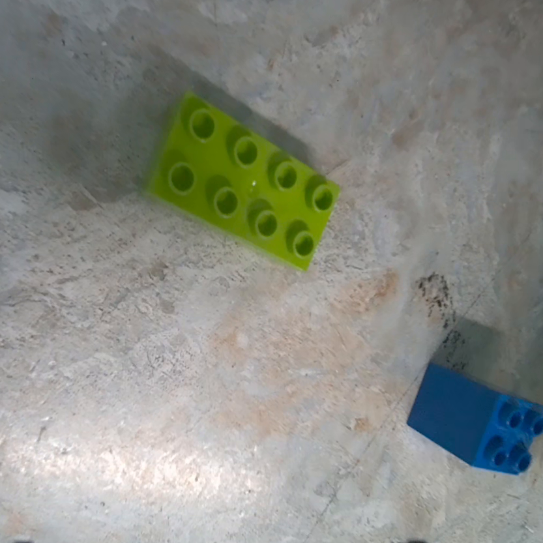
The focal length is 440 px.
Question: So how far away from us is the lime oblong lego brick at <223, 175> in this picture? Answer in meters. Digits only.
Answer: 0.144

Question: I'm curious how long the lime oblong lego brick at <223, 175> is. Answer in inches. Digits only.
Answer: 2.5

